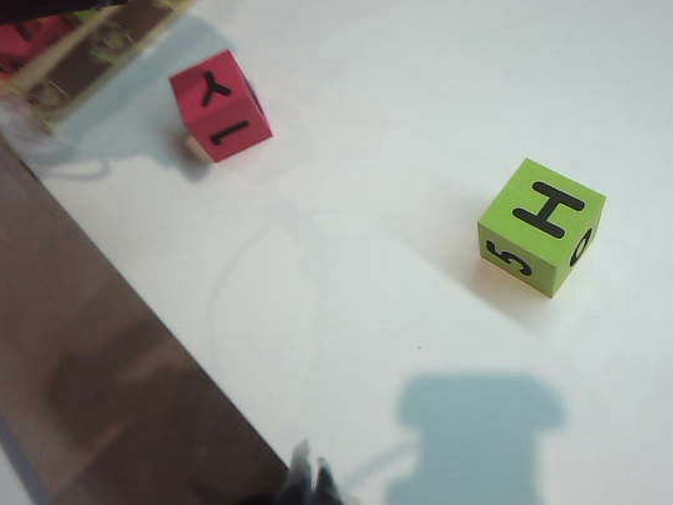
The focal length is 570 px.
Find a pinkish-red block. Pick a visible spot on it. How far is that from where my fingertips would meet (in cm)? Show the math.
Where the fingertips would meet: pixel (312, 480), depth: about 9.6 cm
Pinkish-red block: pixel (217, 103), depth: about 40.6 cm
Ahead = object depth - fingertip depth = 40.6 - 9.6 = 31.0 cm
Right of the fingertips: about -9.6 cm
Down from the fingertips: about -14.7 cm
Distance = sqrt(ahead^2 + right^2 + down^2) = sqrt(31.0^2 + (-9.6)^2 + (-14.7)^2) = 35.6 cm
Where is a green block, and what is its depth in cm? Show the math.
Pixel: (539, 225)
Edges: (510, 273), (567, 177)
Span in the image = sqrt((567 - 510)^2 + (273 - 177)^2) = 112 px
Physical span: about 6.6 cm
Depth = focal length * physical span / span in the image = 570 * 6.6 / 112 = 33.6 cm
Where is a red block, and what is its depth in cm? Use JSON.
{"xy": [3, 49], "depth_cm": 48.0}
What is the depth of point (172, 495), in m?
1.109
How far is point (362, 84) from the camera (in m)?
0.452
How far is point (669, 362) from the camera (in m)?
0.320
